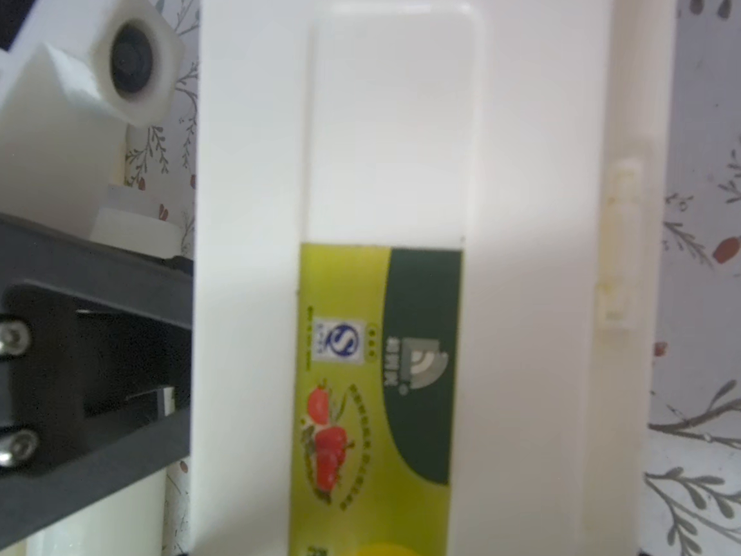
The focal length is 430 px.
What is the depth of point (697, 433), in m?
0.14
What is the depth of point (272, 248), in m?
0.08
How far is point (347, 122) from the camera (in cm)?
7.7
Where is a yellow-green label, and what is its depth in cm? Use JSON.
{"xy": [380, 299], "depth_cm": 8.1}
